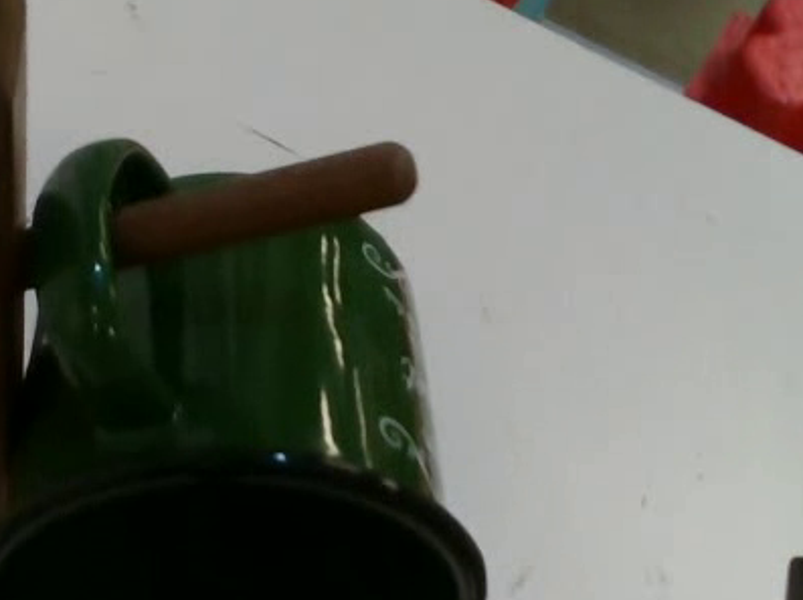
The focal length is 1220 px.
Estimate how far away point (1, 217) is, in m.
0.170
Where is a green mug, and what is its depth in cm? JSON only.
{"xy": [225, 457], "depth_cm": 18.6}
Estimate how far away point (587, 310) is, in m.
0.583
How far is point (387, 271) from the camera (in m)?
0.233
